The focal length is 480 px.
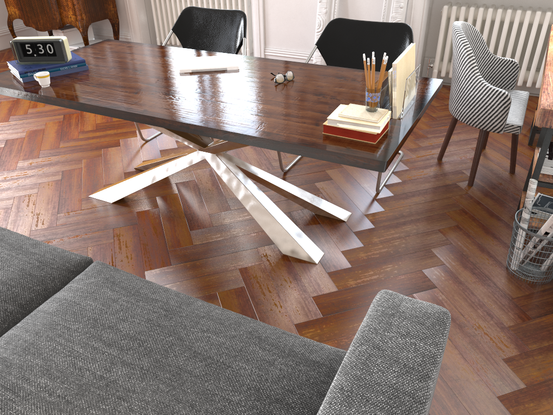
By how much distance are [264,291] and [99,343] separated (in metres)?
0.90

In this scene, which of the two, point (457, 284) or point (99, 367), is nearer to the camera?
point (99, 367)

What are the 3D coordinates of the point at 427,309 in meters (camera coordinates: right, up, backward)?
(0.38, -0.23, -1.20)

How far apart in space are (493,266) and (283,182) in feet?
3.83

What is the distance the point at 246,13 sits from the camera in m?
5.06

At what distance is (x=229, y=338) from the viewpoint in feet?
4.87

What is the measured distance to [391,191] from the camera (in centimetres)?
297

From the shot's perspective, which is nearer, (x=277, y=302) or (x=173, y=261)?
(x=277, y=302)

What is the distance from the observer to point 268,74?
252cm

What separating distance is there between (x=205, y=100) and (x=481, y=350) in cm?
160

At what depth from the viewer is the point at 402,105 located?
2.02 meters

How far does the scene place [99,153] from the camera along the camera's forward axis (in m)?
3.50

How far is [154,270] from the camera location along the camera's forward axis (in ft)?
7.78

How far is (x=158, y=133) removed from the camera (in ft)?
12.3

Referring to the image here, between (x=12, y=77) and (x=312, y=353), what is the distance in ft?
7.32

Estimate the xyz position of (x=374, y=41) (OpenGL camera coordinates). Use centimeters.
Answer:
(62, 112, -304)

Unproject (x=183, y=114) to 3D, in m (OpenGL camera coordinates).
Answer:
(-0.40, 0.45, -2.07)

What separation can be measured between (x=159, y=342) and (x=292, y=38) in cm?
406

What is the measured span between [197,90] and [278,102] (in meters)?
0.43

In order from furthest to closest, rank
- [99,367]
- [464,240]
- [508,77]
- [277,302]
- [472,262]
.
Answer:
[508,77] > [464,240] > [472,262] > [277,302] > [99,367]

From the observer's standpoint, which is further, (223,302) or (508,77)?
(508,77)

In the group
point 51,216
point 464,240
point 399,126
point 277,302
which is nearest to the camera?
point 399,126

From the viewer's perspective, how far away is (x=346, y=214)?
274cm
